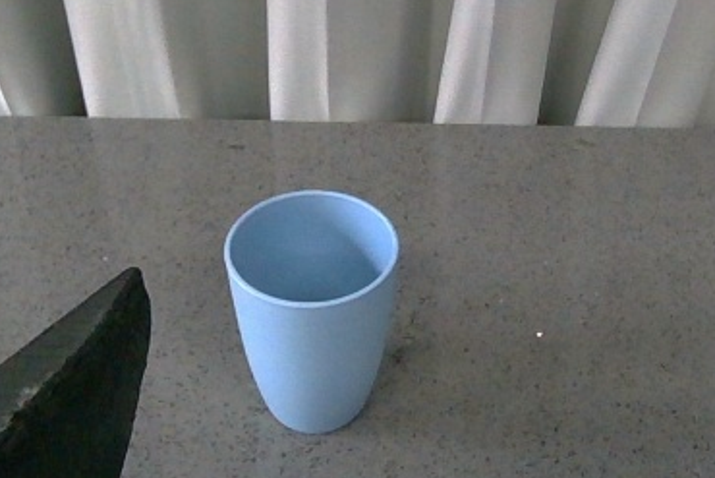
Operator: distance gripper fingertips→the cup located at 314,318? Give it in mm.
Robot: 225 mm
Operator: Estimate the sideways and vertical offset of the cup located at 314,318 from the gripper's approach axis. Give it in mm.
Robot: left: 41 mm, down: 154 mm
